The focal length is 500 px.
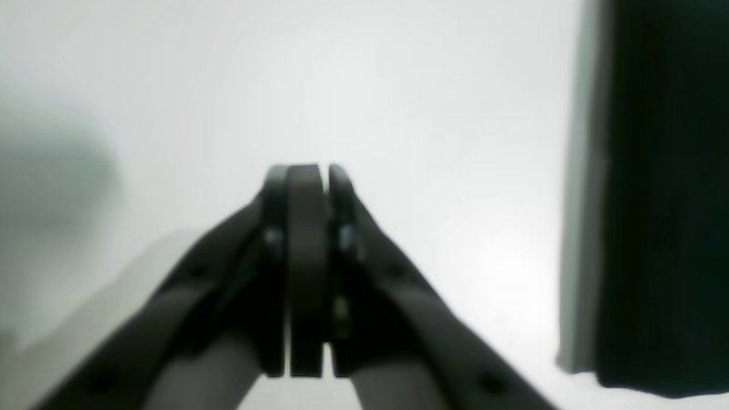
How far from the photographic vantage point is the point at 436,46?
7.39 inches

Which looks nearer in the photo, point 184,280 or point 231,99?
point 184,280

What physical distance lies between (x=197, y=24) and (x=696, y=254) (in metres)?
0.212

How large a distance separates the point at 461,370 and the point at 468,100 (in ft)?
0.459

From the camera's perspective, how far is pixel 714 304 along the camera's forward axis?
0.218 meters

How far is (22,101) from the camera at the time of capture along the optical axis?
14.7 cm

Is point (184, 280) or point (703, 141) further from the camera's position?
point (703, 141)

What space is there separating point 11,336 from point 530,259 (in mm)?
182

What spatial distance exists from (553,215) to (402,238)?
61mm

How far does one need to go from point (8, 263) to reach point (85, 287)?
0.025 metres

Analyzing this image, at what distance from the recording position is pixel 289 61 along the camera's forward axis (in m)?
0.172

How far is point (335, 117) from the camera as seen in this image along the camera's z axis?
0.176 m

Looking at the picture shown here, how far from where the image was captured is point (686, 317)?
0.214 metres

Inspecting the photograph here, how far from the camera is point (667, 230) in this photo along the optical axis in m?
0.212

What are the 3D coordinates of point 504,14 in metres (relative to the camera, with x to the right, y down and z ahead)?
(0.052, -0.073, 0.196)

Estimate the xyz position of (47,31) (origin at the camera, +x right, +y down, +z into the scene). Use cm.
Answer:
(-10.3, -5.7, 15.0)

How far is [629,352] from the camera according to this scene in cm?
20.6

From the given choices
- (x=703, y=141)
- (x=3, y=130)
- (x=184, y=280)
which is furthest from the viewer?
(x=703, y=141)

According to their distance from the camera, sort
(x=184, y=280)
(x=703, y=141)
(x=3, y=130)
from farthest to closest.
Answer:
1. (x=703, y=141)
2. (x=3, y=130)
3. (x=184, y=280)

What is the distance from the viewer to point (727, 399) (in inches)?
8.68

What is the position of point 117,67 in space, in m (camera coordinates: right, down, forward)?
(-0.082, -0.046, 0.156)

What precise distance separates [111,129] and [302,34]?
73 millimetres
